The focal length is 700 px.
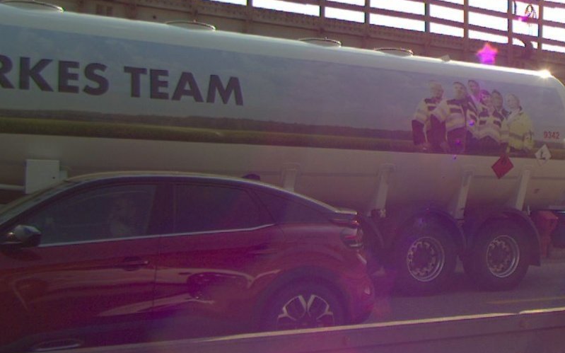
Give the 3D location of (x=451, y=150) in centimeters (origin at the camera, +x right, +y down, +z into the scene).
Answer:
(237, -36, 961)

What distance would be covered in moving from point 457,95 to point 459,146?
694 mm

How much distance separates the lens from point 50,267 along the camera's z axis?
17.0 feet

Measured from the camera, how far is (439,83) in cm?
970

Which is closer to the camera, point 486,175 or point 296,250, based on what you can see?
point 296,250

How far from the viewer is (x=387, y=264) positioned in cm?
603

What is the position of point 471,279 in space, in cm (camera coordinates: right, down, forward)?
(286, 153, 1034)

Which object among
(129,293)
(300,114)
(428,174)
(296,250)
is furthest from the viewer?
(428,174)

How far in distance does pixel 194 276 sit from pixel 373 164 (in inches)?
173

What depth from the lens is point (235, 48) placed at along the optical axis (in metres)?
8.88

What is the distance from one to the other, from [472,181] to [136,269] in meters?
6.01

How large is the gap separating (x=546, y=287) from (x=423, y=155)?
8.34 feet

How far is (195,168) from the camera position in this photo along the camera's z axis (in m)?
8.64

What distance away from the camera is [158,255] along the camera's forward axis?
5401 millimetres

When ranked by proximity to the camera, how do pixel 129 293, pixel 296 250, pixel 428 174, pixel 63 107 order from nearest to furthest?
pixel 129 293 < pixel 296 250 < pixel 63 107 < pixel 428 174

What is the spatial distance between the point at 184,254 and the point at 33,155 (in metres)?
3.59

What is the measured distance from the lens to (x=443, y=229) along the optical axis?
950 cm

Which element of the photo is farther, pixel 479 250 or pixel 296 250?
pixel 479 250

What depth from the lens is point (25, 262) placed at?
513cm

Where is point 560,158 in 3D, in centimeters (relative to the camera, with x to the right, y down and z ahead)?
(431, -29, 1030)

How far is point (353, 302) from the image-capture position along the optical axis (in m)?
5.95

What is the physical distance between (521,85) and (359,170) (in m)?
3.07

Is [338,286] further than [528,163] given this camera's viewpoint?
No
